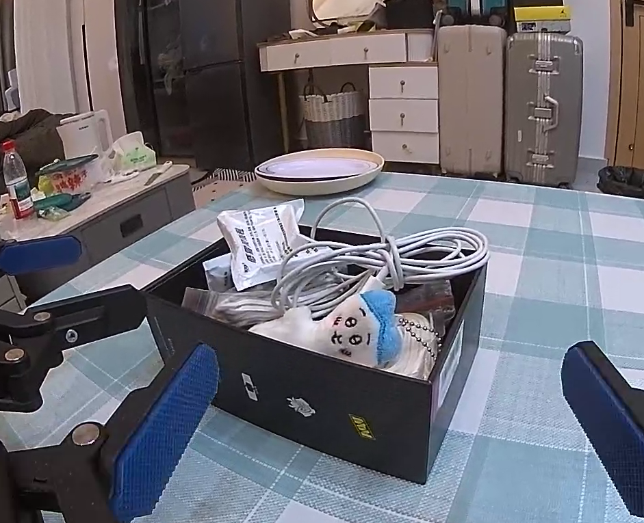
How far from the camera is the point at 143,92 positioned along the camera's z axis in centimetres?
276.5

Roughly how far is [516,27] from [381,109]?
76.6 centimetres

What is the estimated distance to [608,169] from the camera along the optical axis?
106.9cm

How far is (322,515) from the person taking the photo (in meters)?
0.176

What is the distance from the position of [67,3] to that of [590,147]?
4.161 meters

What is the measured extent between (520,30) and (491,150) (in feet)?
1.922

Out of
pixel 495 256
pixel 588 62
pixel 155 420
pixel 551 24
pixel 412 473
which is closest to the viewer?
pixel 155 420

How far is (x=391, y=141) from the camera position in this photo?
1981 mm

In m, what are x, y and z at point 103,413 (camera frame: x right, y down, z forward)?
(-0.150, 0.103, 0.244)

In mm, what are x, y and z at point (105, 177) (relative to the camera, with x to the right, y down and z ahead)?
(-686, -243, 1169)

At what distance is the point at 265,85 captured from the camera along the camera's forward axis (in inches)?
89.59

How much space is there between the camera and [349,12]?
7.033 ft

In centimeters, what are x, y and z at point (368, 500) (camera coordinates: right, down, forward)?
(1.8, 11.8, 18.2)

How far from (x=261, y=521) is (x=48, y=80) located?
3.872 meters

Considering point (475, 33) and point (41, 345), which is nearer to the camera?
point (41, 345)

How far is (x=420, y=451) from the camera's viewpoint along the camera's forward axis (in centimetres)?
17.2

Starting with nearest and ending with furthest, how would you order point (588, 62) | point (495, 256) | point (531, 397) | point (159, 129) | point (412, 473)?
point (412, 473) → point (531, 397) → point (495, 256) → point (588, 62) → point (159, 129)

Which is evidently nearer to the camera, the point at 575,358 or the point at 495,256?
the point at 575,358

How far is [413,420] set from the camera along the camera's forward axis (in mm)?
164

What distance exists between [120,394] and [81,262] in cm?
79.1

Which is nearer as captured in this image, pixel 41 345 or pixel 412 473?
pixel 41 345

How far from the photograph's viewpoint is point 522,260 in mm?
371

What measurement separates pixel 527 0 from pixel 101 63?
3.084m
